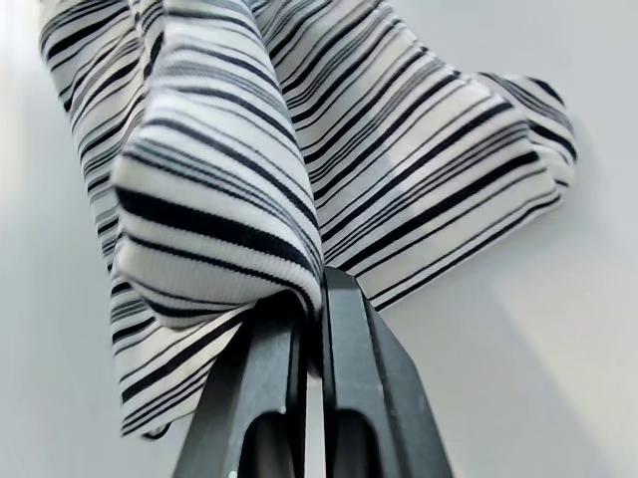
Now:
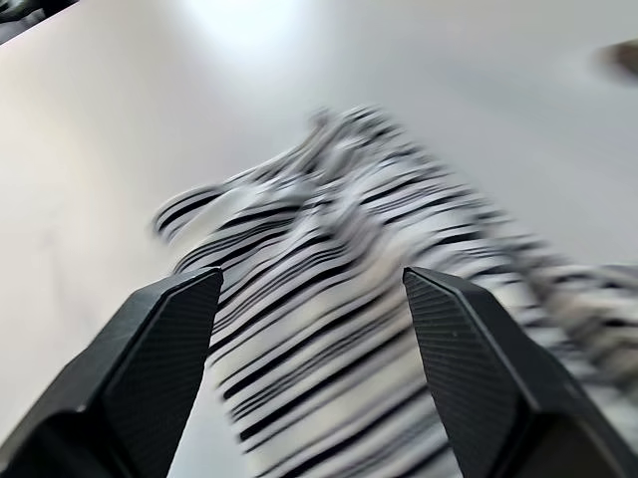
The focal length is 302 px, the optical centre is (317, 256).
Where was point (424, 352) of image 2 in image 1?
on the gripper
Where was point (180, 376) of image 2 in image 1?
on the gripper
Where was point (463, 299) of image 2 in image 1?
on the gripper
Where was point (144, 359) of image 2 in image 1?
on the gripper
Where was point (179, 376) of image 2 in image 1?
on the gripper
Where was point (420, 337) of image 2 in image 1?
on the gripper
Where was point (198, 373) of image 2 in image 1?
on the gripper
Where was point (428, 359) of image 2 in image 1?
on the gripper
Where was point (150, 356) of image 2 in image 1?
on the gripper
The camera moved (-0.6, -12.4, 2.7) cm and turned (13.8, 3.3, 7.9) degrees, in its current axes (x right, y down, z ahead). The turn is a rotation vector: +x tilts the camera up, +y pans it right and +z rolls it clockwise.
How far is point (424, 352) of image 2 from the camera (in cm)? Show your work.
Match in image 1: it moves with the camera, so can't triangulate
Estimated depth ≈ 8.9 cm
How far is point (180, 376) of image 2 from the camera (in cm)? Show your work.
Match in image 1: it moves with the camera, so can't triangulate
Estimated depth ≈ 7.3 cm
